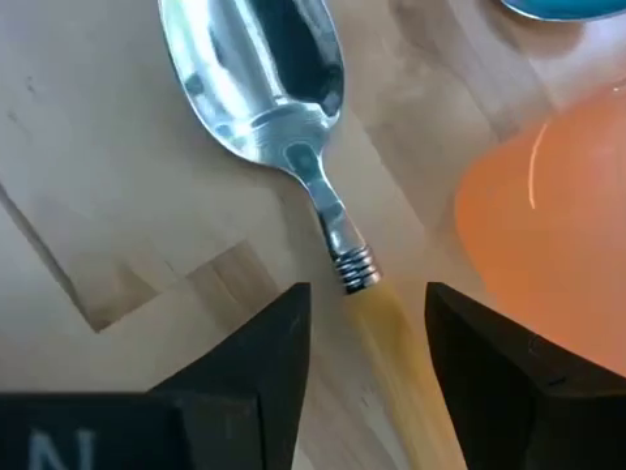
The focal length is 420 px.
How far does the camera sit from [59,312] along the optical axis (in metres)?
0.106

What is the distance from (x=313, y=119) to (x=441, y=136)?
40mm

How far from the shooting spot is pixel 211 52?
0.104 metres

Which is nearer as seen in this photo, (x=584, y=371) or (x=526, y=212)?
(x=584, y=371)

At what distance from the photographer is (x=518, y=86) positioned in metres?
0.127

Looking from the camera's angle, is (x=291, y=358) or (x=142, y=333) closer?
(x=291, y=358)

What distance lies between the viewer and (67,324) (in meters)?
0.106

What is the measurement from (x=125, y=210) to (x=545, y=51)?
0.133m

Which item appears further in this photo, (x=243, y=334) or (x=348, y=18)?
(x=348, y=18)

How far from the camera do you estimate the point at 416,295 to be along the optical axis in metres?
0.121

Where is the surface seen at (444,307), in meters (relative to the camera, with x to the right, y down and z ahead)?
(0.029, 0.016, 0.092)

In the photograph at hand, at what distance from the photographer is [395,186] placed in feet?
0.395

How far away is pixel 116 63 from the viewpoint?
108mm

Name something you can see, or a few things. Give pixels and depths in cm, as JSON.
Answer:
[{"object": "orange-handled spoon", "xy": [301, 131], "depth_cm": 11.1}]

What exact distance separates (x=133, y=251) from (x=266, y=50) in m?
0.060

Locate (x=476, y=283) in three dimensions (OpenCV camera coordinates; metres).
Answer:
(0.049, 0.015, 0.124)

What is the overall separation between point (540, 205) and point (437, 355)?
0.211 ft

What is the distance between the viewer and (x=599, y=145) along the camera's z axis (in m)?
0.132
